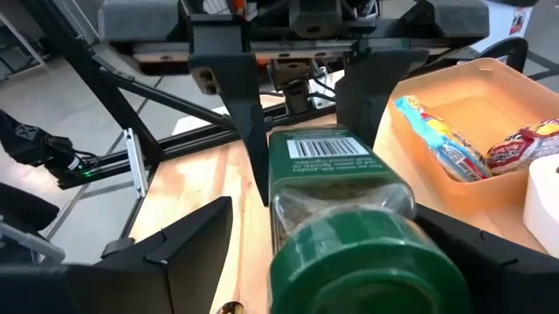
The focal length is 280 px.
Q: distance between the orange bin at (462, 122) and pixel (86, 213)? No need to be exact. Answer in a sentence. In the real scene, the orange bin at (462, 122) and pixel (86, 213) are separated by 245 centimeters, point to point.
Q: distance between pixel (21, 84) and pixel (162, 191)? No need to be exact. Answer in a sentence. In the real scene, pixel (21, 84) and pixel (162, 191) are separated by 687 centimeters, point to point.
Q: distance between pixel (322, 159) and pixel (293, 177)? No need to be exact. Answer in a sentence. In the real scene, pixel (322, 159) and pixel (293, 177) are separated by 2 centimeters, point to point.
Q: distance between pixel (138, 152) and pixel (238, 278)? No need to be exact. Answer in a sentence. In the real scene, pixel (138, 152) and pixel (238, 278) are separated by 39 centimeters, point to point.
Is the orange bin at (462, 122) further away from the camera than pixel (138, 152)? Answer yes or no. no
